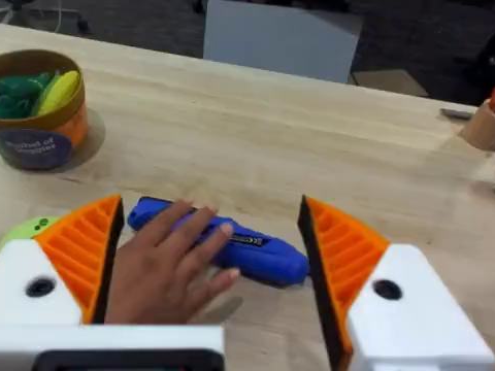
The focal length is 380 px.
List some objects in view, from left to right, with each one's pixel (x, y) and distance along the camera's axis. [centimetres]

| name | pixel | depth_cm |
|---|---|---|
| yellow toy vegetable | [62, 89] | 48.4 |
| blue electric screwdriver | [262, 257] | 46.0 |

